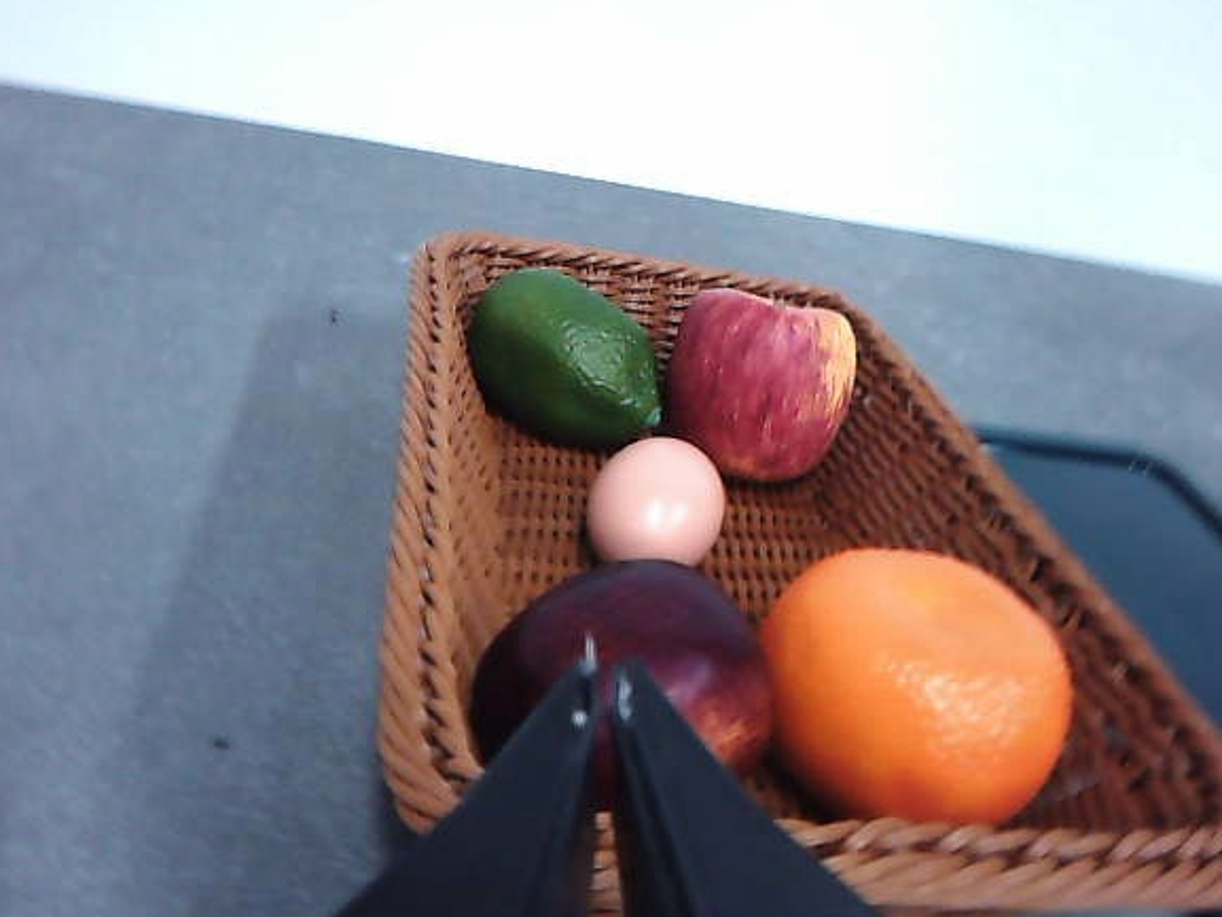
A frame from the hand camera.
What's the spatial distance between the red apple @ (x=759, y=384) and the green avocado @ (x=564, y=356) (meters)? 0.071 m.
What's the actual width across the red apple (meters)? 0.068 m.
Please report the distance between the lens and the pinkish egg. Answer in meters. 0.292 m.
